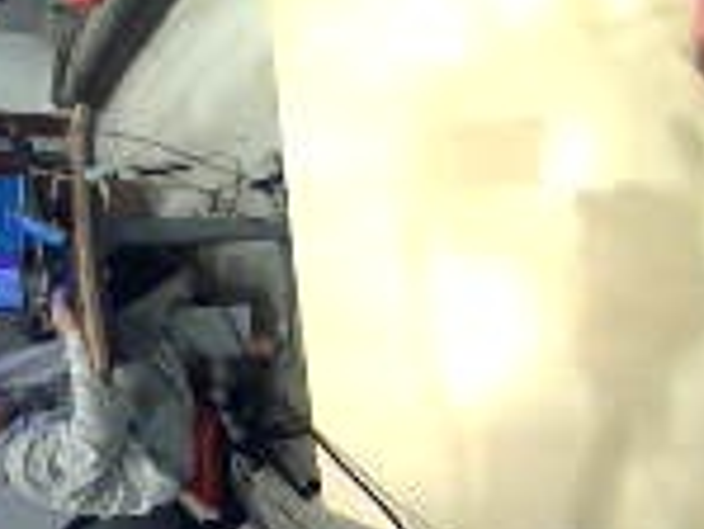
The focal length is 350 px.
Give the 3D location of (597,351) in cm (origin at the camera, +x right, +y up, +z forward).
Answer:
(16.3, -5.6, 20.4)

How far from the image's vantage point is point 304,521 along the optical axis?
4.833 feet

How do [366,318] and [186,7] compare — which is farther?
[186,7]

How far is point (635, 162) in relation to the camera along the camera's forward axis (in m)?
0.183

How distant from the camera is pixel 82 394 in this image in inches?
27.88

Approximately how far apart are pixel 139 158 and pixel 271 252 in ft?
6.024

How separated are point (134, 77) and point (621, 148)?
351.1cm

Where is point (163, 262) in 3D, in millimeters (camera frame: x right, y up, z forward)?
(-1033, 19, 1780)

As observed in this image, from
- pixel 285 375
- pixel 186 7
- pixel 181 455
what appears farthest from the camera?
pixel 186 7

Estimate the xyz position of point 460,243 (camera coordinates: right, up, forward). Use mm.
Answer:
(81, 16, 260)

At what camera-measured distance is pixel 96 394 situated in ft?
2.386

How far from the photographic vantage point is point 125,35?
2286mm

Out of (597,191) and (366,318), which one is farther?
(366,318)

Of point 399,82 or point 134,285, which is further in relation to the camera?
point 134,285

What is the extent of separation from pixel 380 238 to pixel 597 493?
0.267 metres

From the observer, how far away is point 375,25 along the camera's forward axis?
0.943 ft

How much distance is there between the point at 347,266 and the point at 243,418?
1548 millimetres

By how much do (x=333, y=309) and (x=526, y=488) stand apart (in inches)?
9.09

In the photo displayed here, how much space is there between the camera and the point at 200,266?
5.988 ft

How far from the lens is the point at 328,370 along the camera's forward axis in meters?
0.348

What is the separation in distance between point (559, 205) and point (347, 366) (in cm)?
23.0

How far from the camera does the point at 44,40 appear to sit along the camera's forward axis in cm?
279.0

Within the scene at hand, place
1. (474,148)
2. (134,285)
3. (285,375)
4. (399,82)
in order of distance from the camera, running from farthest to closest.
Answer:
1. (134,285)
2. (285,375)
3. (399,82)
4. (474,148)
